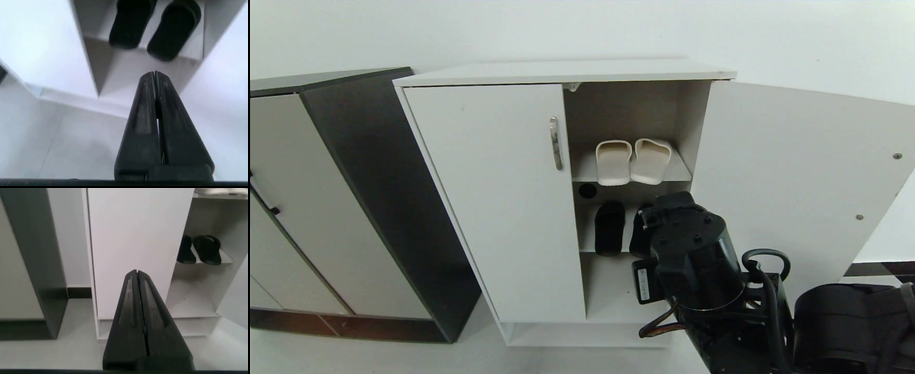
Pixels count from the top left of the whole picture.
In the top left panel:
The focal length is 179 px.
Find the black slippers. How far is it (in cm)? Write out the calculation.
Location: (131, 16)
Endpoints: (116, 13), (148, 21)
Size in pixels = √((148 - 116)² + (21 - 13)²) = 33 px
Actual size ≈ 9.3 cm
Depth = focal length · actual size / size in pixels = 179 · 9.3 / 33 = 50.4 cm
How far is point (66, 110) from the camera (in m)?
0.823
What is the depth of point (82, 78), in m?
0.570
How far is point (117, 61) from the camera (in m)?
0.739
